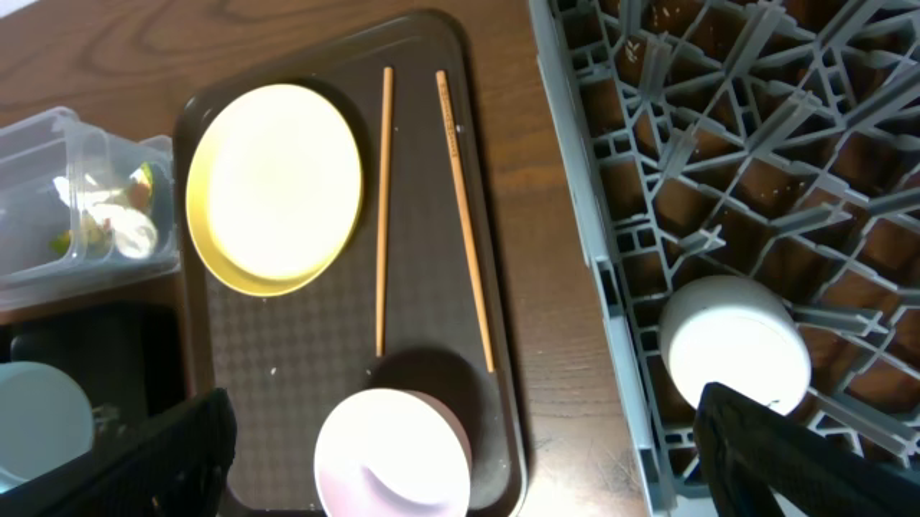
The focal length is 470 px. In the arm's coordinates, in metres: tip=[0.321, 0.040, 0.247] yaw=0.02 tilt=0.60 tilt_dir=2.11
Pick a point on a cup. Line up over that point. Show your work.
Cup: at (732, 345)
Going straight down, the gripper lands at: (570, 335)
Offset right in the image ~ 0.082 m
Offset up in the image ~ 0.005 m (as if seen from straight overhead; perspective puts the point's pixel below the landing spot)
Image right, in the arm's axes = (cos(yaw), sin(yaw)) = (cos(0.02), sin(0.02)) = (1.000, 0.020)
Image up, in the arm's axes = (-sin(yaw), cos(yaw)) = (-0.020, 1.000)
Move = offset right * image right + offset up * image up = 0.082 * (1.000, 0.020) + 0.005 * (-0.020, 1.000) = (0.082, 0.007) m
New position = tip + move = (0.321, 0.040) + (0.082, 0.007) = (0.403, 0.047) m
Distance to move = sqrt(0.082**2 + 0.007**2) = 0.082 m
Already lined up (within 0.02 m)? 0.082 >= 0.02, so no
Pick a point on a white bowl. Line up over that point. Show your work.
White bowl: at (391, 453)
Going straight down, the gripper lands at: (570, 335)
Offset right in the image ~ -0.139 m
Offset up in the image ~ -0.097 m
Image right, in the arm's axes = (cos(yaw), sin(yaw)) = (cos(0.02), sin(0.02)) = (1.000, 0.020)
Image up, in the arm's axes = (-sin(yaw), cos(yaw)) = (-0.020, 1.000)
Move = offset right * image right + offset up * image up = -0.139 * (1.000, 0.020) + (-0.097) * (-0.020, 1.000) = (-0.137, -0.100) m
New position = tip + move = (0.321, 0.040) + (-0.137, -0.100) = (0.184, -0.060) m
Distance to move = sqrt((-0.137)**2 + (-0.100)**2) = 0.170 m
Already lined up (within 0.02 m)? 0.170 >= 0.02, so no
